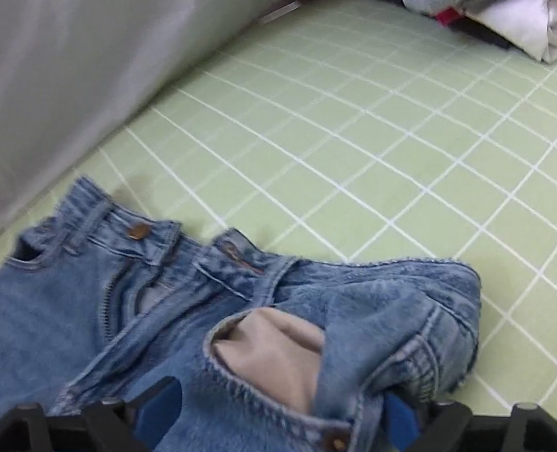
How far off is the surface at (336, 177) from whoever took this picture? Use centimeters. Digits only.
27.3
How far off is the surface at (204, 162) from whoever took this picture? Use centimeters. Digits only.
32.5
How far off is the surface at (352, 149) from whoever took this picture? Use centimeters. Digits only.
28.6
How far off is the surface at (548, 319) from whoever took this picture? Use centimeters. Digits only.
17.2
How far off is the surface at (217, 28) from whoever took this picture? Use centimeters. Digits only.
41.4
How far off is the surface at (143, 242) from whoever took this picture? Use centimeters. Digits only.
25.7
